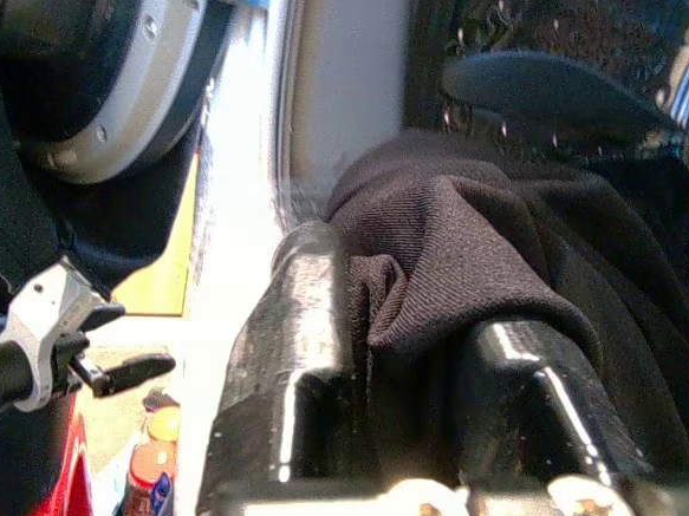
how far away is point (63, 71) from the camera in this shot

29.1 cm

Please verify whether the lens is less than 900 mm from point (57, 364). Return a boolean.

true

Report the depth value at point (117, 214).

35.7 cm

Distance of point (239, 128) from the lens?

27.8 cm

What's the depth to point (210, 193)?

29.2 cm

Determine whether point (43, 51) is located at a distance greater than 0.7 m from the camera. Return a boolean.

false

